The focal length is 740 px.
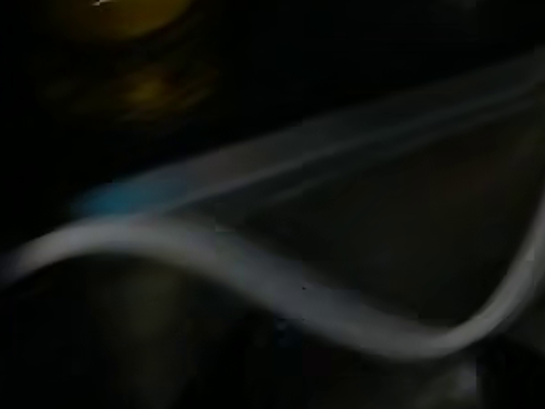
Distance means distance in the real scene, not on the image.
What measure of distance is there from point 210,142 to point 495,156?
5.90 inches

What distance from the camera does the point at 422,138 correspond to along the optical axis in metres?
0.344

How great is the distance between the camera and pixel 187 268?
284 mm

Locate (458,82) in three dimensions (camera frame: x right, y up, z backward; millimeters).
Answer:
(91, 59, -356)

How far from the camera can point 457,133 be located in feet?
1.163

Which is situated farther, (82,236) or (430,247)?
(430,247)

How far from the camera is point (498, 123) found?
0.364 meters

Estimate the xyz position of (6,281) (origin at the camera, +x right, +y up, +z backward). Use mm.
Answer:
(-82, -24, -232)

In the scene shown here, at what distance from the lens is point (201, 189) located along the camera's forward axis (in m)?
0.296

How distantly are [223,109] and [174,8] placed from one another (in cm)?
4.7

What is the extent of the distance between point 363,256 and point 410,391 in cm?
10.9

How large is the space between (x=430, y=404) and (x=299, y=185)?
182 millimetres

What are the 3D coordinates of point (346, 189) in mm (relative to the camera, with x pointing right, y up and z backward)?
(34, 7, -333)

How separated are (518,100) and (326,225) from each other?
0.380 ft

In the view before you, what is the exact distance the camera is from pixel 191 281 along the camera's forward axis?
285 millimetres

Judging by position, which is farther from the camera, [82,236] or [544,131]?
[544,131]

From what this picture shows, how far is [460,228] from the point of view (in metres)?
0.381

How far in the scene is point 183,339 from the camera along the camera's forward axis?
28.0cm

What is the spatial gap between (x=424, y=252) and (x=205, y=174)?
0.136 m

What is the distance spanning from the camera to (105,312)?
0.844 feet
